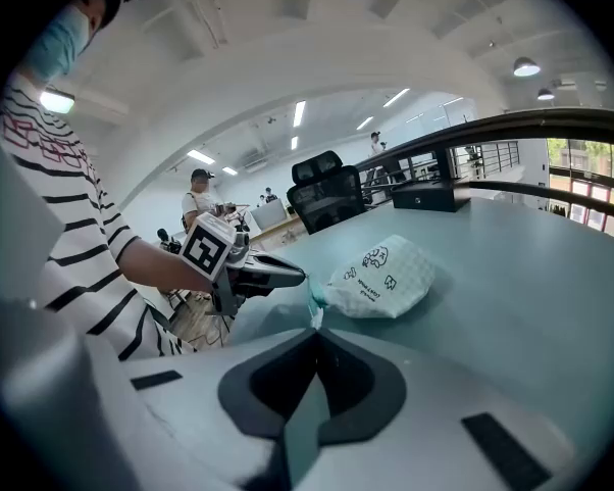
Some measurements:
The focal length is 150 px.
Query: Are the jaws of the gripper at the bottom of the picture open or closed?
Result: Closed at the tips
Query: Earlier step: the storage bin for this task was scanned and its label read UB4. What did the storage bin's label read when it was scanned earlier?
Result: UB4
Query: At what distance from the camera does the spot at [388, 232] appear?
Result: 0.40 m
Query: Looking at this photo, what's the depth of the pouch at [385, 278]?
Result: 0.18 m
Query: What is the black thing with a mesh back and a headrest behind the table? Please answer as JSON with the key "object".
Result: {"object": "office chair"}
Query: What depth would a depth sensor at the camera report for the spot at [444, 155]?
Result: 0.47 m
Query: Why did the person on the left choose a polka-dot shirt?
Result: The shirt isn't polka-dot; it's white with black stripes.
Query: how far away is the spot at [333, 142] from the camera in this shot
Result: 4.93 m
